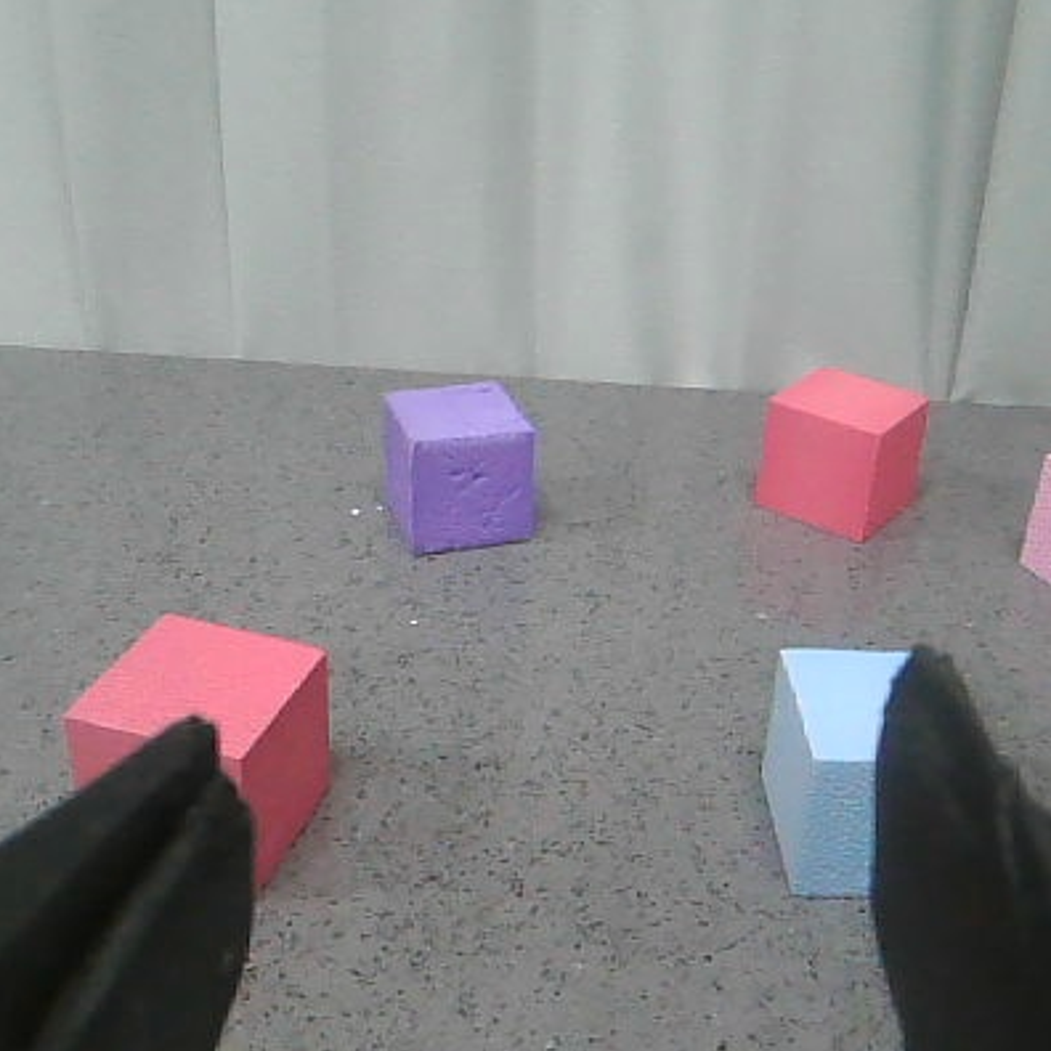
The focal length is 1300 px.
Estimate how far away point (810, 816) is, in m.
0.420
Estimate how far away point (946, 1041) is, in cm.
9.8
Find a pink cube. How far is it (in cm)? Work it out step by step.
Position in the image: (261, 686)
Opposite edges: (108, 669), (328, 787)
Span in pixels = sqrt((328 - 108)^2 + (787 - 669)^2) = 250 px
Physical span ≈ 8.6 cm
Distance = focal length * physical span / span in pixels = 1300 * 8.6 / 250 = 44.7 cm
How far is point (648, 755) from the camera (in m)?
0.497
